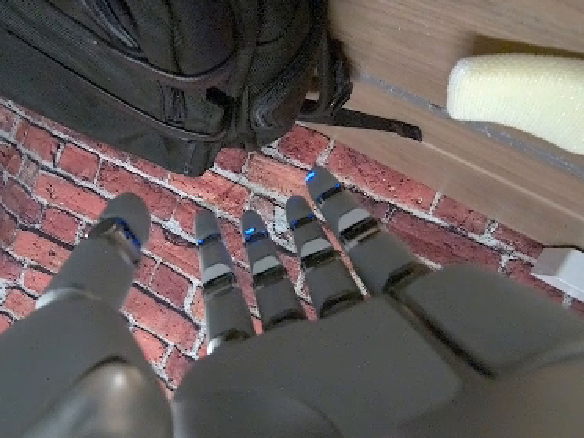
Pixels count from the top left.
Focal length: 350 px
range to the bag at x=135, y=24 = 133 mm
the pale yellow sticky note at x=551, y=99 camera range = 253 mm
estimated depth of point x=69, y=71 = 275 mm
sensor-to-point x=173, y=354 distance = 681 mm
point x=91, y=164 or point x=94, y=68 farther away = point x=91, y=164
point x=29, y=308 vs point x=503, y=203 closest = point x=503, y=203
